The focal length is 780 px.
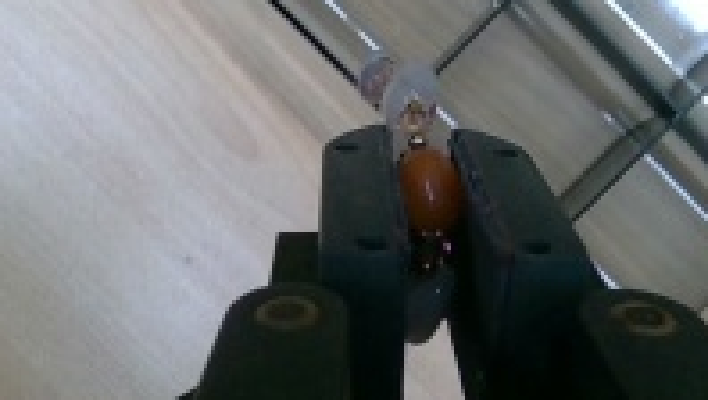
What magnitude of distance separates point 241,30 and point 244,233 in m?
0.065

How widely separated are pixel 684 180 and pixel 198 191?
0.155 metres

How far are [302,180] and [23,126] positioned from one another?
9.1cm

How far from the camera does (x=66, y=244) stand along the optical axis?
0.254m

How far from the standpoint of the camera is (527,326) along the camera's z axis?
0.079 meters

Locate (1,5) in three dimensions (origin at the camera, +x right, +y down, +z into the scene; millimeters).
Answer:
(-112, -62, 244)

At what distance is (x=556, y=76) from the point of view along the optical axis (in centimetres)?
24.4

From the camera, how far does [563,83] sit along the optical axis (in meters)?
0.244

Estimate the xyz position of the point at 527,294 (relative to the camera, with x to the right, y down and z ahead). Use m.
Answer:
(0.017, 0.009, 0.078)

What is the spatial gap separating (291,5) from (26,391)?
6.07 inches

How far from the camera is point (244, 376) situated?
65 mm

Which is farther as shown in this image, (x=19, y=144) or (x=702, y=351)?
(x=19, y=144)

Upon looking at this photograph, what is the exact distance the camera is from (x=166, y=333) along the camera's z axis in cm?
25.7

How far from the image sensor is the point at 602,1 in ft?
0.787

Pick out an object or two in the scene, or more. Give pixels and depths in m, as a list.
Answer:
- box (674, 8): 0.239 m

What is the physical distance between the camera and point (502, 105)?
246 mm

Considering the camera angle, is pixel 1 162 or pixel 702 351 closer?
pixel 702 351
